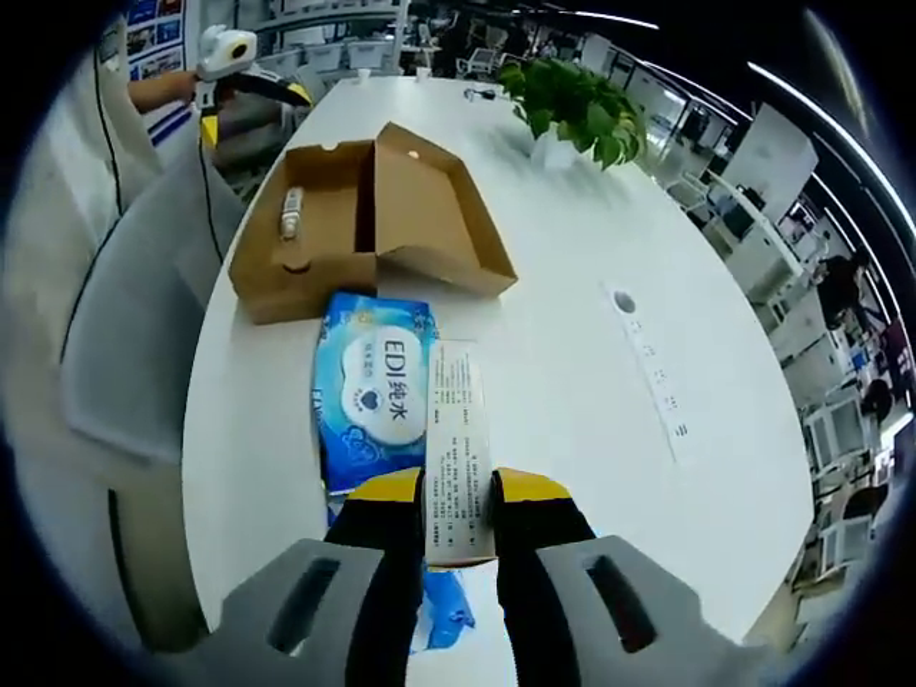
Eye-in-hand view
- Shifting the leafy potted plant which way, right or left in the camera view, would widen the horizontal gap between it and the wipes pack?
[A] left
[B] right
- B
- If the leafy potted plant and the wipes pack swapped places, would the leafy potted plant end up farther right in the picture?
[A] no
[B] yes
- A
